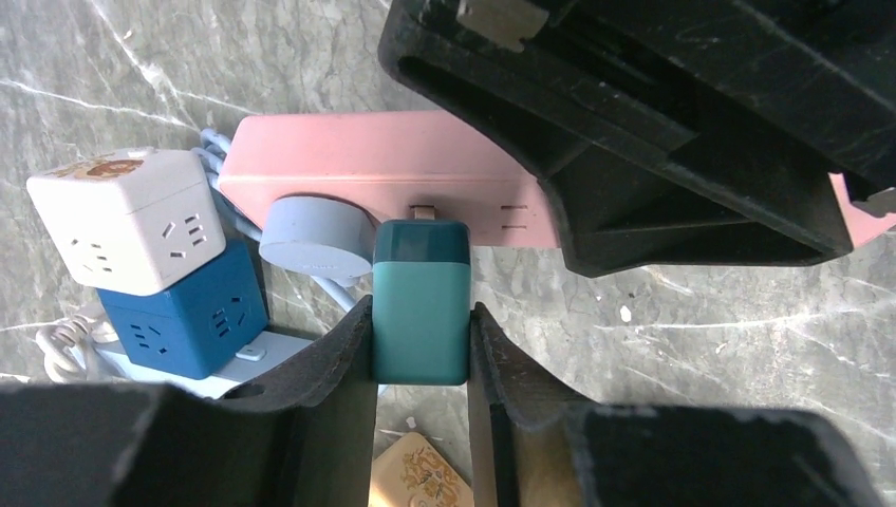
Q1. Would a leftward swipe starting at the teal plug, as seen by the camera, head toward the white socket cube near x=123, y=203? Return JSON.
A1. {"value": "yes"}

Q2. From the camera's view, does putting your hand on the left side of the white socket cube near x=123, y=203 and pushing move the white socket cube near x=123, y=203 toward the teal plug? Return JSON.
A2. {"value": "yes"}

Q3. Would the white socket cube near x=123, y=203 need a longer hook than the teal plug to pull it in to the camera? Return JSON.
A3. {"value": "yes"}

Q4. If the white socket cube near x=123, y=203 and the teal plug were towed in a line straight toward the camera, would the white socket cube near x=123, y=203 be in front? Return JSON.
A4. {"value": "no"}

